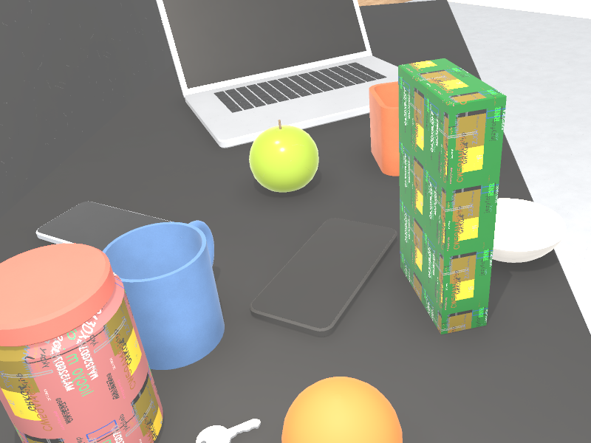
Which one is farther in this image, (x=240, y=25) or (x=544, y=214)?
(x=240, y=25)

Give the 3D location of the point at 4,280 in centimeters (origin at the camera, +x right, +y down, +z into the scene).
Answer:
(-16.1, 3.3, 31.8)

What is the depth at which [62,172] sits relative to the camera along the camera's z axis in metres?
0.77

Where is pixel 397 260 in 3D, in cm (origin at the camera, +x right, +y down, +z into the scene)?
(9.2, 3.5, 51.5)

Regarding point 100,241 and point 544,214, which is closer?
point 544,214

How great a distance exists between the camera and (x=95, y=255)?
331 millimetres

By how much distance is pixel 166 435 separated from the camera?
37.4cm

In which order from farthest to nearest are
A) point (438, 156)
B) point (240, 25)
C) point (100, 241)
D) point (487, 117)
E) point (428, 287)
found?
point (240, 25) > point (100, 241) > point (428, 287) > point (438, 156) > point (487, 117)

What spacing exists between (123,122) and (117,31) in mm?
341

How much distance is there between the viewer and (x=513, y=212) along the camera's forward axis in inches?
20.97

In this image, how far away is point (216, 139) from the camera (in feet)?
2.60

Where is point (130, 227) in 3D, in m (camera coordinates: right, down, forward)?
(-0.173, 0.007, 0.600)

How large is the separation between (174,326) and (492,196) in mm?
235

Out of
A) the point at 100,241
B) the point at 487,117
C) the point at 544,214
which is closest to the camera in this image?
the point at 487,117

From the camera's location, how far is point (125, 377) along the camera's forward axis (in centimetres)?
32.9

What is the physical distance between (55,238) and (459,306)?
41.5 centimetres

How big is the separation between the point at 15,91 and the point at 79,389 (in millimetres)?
674

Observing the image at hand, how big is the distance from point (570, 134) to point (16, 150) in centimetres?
191.9

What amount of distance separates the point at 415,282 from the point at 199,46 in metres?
0.66

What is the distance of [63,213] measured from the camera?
0.65 meters

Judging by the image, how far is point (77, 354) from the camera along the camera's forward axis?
0.978 feet

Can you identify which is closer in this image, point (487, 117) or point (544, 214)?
point (487, 117)

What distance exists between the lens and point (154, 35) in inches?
52.49
